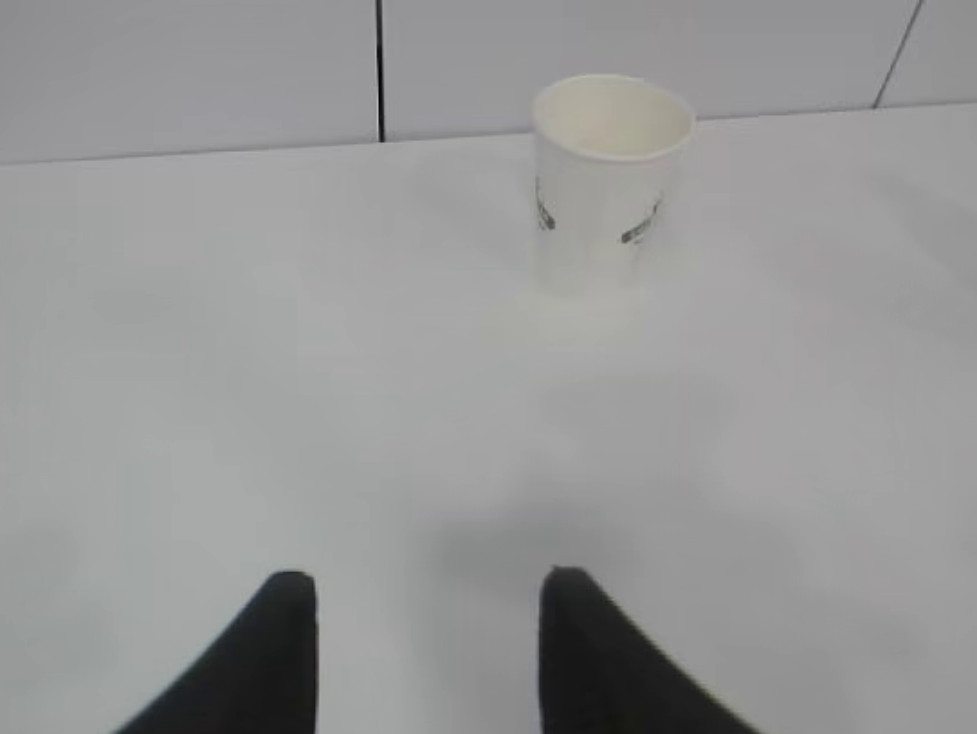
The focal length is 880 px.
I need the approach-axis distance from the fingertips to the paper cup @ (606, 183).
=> Looks like 0.332 metres.
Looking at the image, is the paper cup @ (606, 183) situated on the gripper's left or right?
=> Looks like right.
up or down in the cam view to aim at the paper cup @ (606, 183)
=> Should be up.
